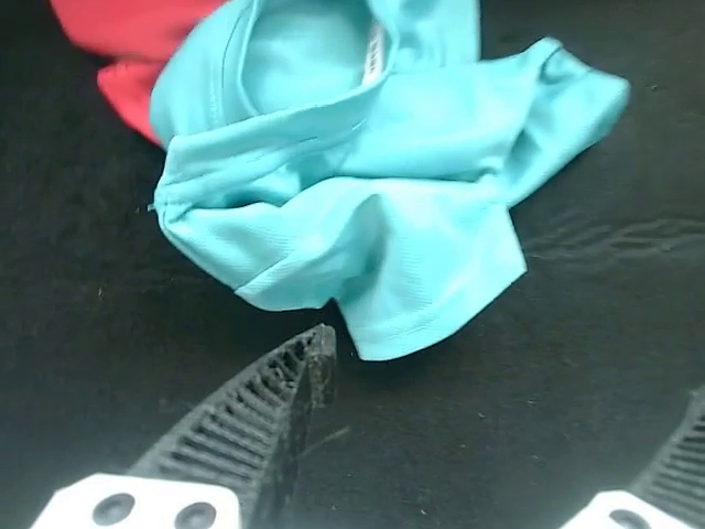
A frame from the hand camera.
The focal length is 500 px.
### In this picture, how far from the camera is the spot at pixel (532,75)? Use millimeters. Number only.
236

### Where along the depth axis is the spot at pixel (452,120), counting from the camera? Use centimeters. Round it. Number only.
22

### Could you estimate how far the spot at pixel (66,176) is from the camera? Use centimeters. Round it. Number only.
28

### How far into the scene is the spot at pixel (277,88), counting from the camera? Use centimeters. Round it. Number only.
20

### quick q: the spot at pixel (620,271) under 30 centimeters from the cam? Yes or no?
yes

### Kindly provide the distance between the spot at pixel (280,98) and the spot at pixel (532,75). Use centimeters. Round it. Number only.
12

